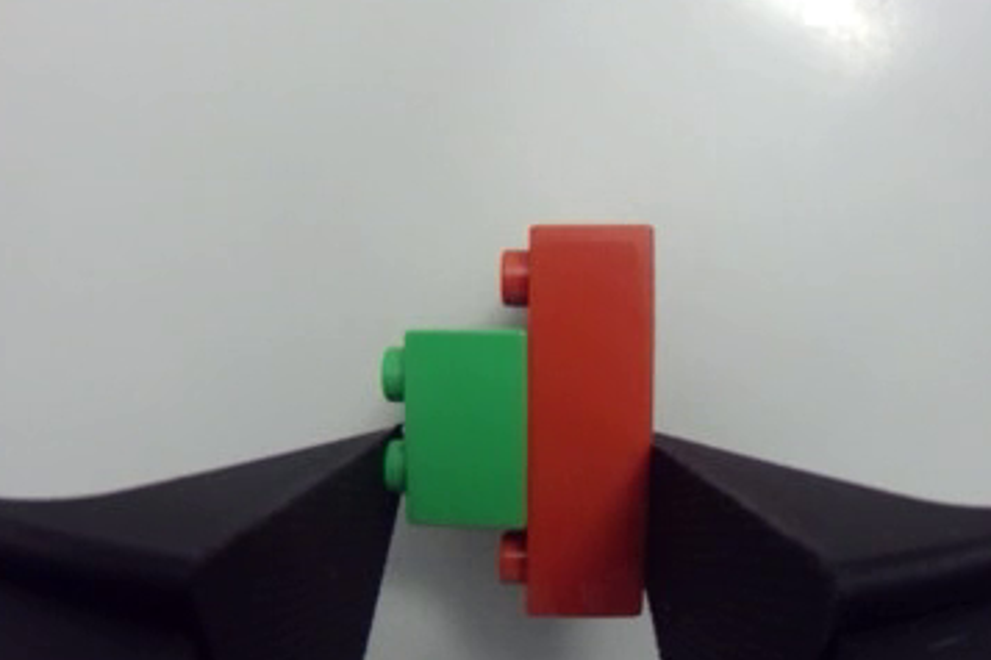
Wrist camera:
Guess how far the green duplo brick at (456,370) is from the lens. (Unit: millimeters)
It's 90 millimeters away.

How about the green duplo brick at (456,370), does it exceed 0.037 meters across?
Nope.

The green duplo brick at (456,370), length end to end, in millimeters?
Roughly 29 millimeters.

